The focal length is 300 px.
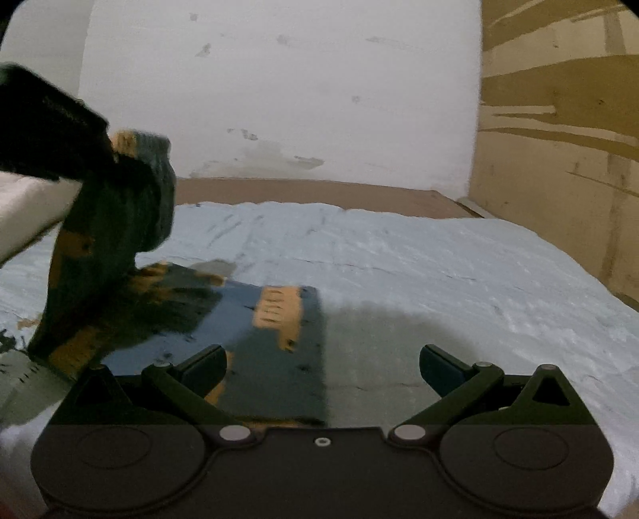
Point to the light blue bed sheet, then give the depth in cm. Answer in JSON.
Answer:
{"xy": [439, 280], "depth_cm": 37.5}

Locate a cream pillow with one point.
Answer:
[20,212]

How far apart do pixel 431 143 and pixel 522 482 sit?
149.5cm

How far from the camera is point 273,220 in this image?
0.54m

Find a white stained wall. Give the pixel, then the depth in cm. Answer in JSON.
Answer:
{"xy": [280, 100], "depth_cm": 123.8}

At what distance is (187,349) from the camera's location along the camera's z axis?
21.9cm

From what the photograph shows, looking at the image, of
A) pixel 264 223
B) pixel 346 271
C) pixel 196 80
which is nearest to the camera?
pixel 346 271

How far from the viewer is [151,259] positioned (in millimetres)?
391

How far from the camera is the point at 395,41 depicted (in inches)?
41.86

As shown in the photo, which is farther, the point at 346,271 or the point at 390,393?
the point at 346,271

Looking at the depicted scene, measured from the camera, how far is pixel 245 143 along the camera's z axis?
1.34 meters

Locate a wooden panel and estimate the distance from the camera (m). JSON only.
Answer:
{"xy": [559, 140], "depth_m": 0.623}

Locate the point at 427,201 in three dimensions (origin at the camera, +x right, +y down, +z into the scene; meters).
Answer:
(0.406, -0.288, 1.093)

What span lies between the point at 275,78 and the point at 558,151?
1.22 metres

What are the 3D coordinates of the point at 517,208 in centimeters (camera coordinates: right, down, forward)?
(70.9, -24.5, 90.8)

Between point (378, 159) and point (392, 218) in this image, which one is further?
point (378, 159)

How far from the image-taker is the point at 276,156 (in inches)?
53.65

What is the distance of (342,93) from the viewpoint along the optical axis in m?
1.21

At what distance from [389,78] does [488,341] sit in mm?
1344

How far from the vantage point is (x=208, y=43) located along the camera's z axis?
3.587 ft

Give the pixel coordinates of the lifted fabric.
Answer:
(112,240)

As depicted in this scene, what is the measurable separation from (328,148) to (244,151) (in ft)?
1.36
